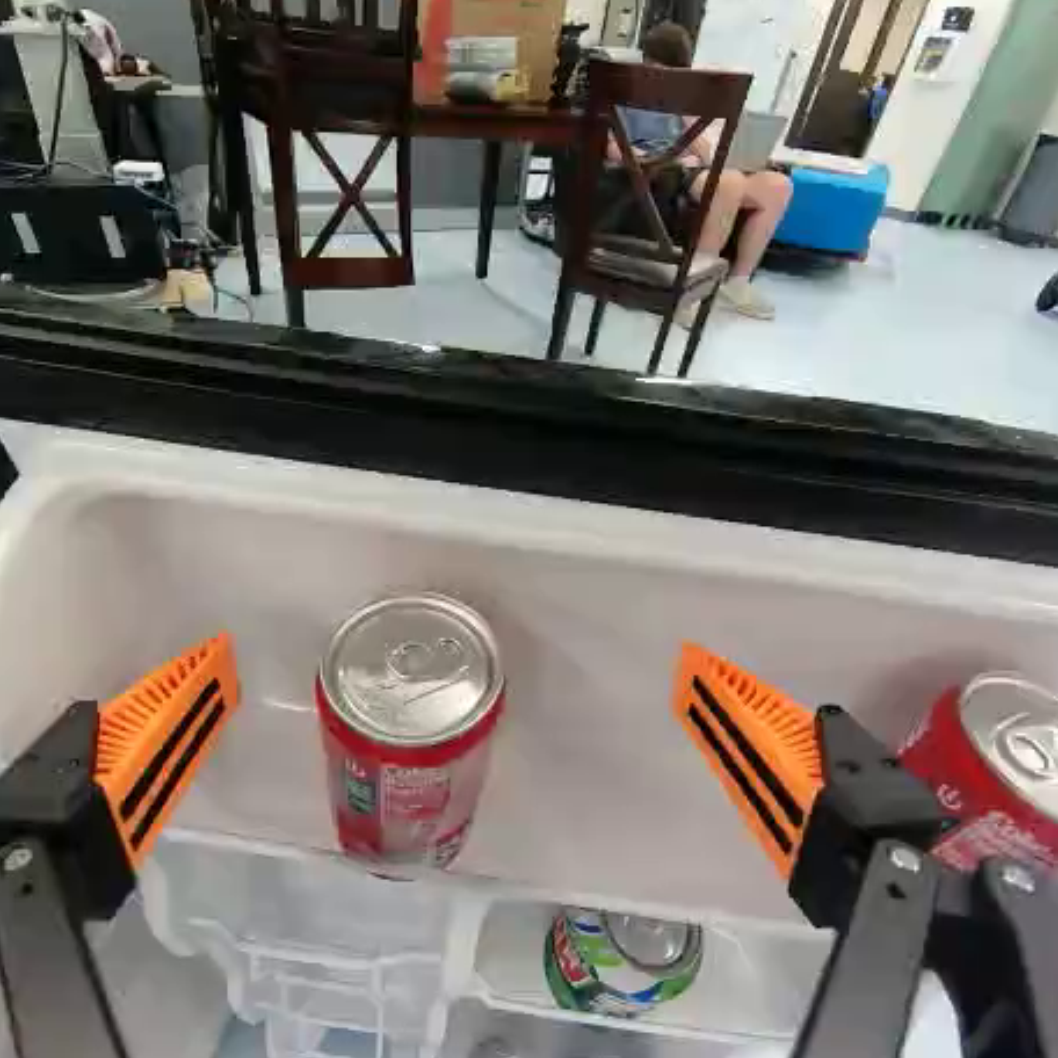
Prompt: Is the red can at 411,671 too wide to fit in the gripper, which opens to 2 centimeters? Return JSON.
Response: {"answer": true}

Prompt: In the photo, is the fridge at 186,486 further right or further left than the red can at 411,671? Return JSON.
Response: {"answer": "left"}

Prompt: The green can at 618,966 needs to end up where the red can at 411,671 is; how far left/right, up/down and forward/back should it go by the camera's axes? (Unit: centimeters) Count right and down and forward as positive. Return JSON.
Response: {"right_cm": -9.0, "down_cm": -17.1, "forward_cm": -10.5}

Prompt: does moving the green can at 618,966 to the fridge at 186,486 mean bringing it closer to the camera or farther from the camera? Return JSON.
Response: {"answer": "closer"}

